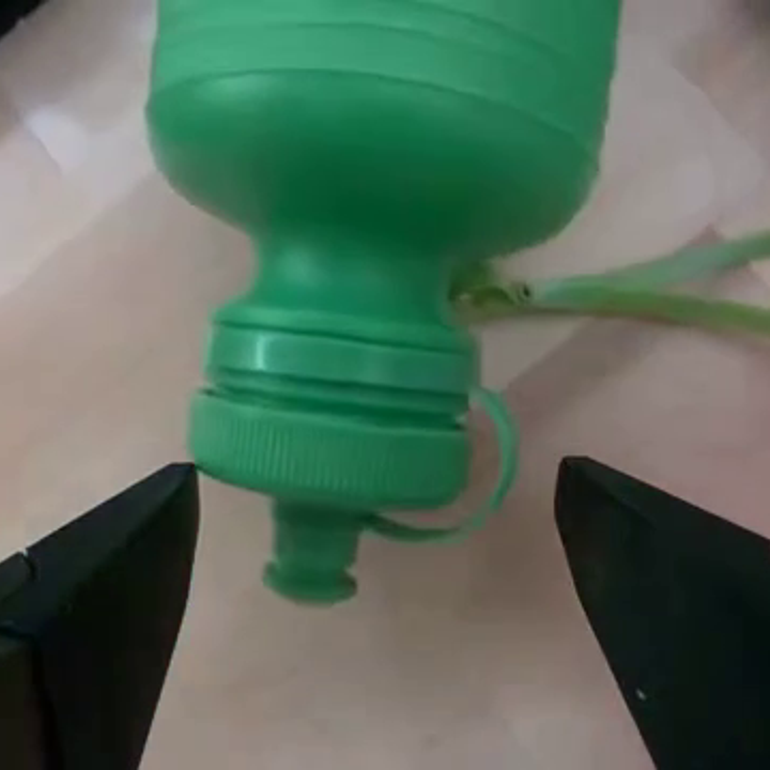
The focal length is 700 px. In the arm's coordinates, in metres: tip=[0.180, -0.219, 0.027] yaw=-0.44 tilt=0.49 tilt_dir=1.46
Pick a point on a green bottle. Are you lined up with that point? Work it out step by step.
Green bottle: at (377, 127)
Where the gripper would land: (394, 503)
Error right in the image ≈ 0.001 m
Error up in the image ≈ 0.049 m
Image right, in the arm's axes = (cos(yaw), sin(yaw)) = (cos(-0.44), sin(-0.44)) = (0.905, -0.426)
Image up, in the arm's axes = (-sin(yaw), cos(yaw)) = (0.426, 0.905)
Move = error right × image right + error up × image up = 0.001 × (0.905, -0.426) + 0.049 × (0.426, 0.905) = (0.022, 0.044) m
Target = tip + move = (0.180, -0.219) + (0.022, 0.044) = (0.202, -0.175) m
Length of the move = √(0.022² + 0.044²) = 0.049 m
Lined up (within 0.02 m)? 0.049 ≥ 0.02, so no
